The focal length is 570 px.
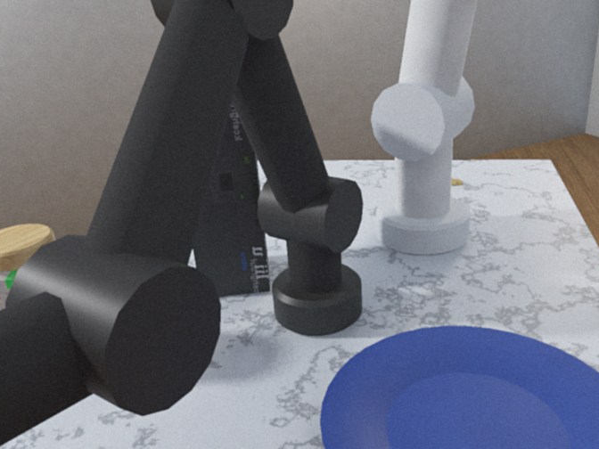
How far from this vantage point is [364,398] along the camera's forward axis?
15.74 inches

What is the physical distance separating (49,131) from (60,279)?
8.680 ft

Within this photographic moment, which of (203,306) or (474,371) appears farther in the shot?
(474,371)

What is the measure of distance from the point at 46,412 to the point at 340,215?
28.3 centimetres

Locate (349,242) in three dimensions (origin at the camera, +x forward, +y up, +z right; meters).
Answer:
(0.478, -0.015, 0.042)

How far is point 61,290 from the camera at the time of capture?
8.83 inches

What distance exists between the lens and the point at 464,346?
1.449 feet

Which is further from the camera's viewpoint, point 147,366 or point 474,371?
point 474,371

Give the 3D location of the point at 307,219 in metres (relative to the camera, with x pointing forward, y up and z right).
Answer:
(0.448, 0.004, 0.006)

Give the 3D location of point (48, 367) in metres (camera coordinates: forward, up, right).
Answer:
(0.210, -0.052, -0.091)

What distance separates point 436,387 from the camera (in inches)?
16.31

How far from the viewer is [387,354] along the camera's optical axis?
438 mm

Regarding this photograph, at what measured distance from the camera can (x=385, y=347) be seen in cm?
44.3

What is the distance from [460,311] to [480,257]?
10.6 cm

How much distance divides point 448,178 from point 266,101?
0.932ft

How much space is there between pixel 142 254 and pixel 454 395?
0.868 ft

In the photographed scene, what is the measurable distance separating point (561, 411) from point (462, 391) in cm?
6.5

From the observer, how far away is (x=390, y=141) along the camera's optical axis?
57.7cm

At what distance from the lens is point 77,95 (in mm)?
2610

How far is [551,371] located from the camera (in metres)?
0.408
